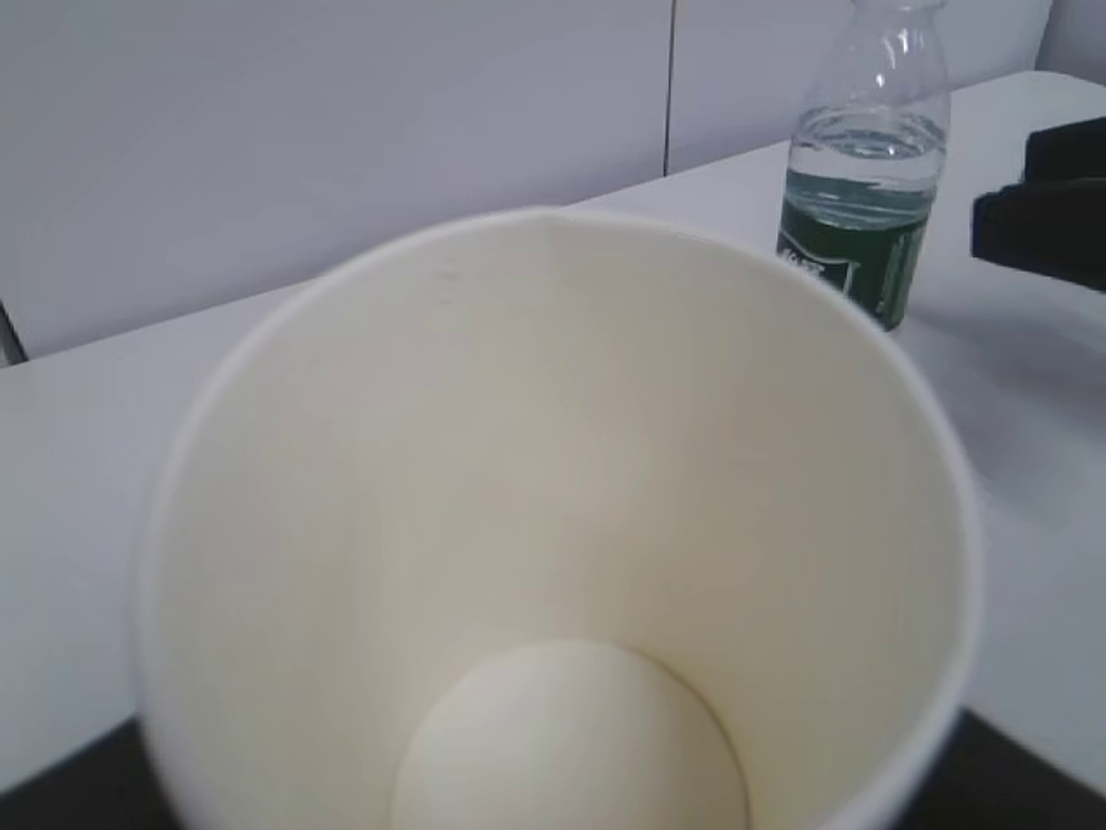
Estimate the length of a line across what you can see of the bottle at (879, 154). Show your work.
Actual size ~ 5.5 cm
Opposite edges: (795, 132), (941, 171)
Apparent size = sqrt((941 - 795)**2 + (171 - 132)**2) = 151 px
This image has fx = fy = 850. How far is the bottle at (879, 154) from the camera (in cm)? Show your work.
Distance = focal length * actual size / apparent size = 850 * 5.5 / 151 = 31.0 cm
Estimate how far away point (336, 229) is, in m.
0.455
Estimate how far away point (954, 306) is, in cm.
41.5
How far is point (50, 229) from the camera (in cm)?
38.0
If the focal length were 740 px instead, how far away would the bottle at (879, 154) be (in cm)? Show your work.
Distance = focal length * actual size / apparent size = 740 * 5.5 / 151 = 27.0 cm
